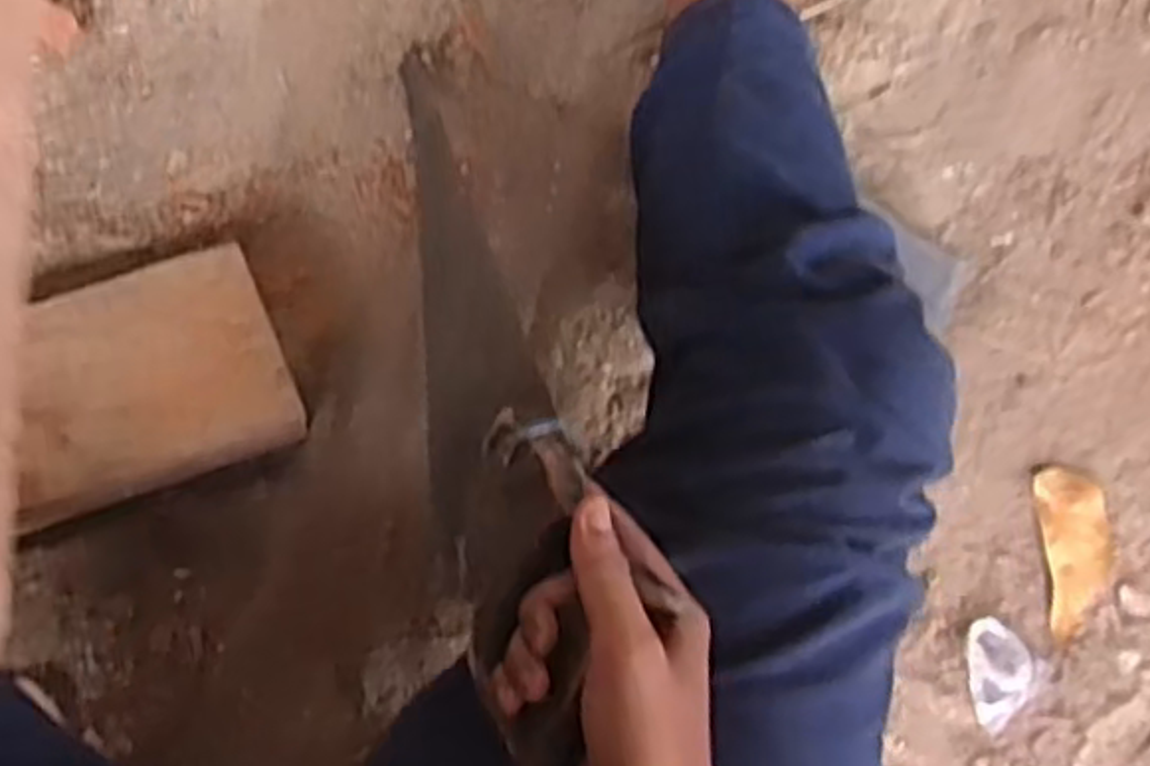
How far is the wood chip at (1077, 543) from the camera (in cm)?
74.2
